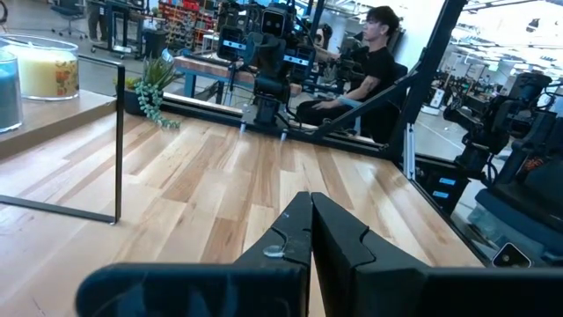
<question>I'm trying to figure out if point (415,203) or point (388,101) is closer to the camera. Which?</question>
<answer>point (415,203)</answer>
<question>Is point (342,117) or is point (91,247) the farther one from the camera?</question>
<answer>point (342,117)</answer>
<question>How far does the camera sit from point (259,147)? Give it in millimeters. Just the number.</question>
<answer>673</answer>
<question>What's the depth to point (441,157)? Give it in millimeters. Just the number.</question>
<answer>890</answer>
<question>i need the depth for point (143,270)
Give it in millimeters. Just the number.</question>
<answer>35</answer>
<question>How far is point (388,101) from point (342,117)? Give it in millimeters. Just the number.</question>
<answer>140</answer>
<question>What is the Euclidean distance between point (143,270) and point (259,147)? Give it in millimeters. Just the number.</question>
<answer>640</answer>
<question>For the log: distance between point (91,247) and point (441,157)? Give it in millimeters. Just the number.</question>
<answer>921</answer>
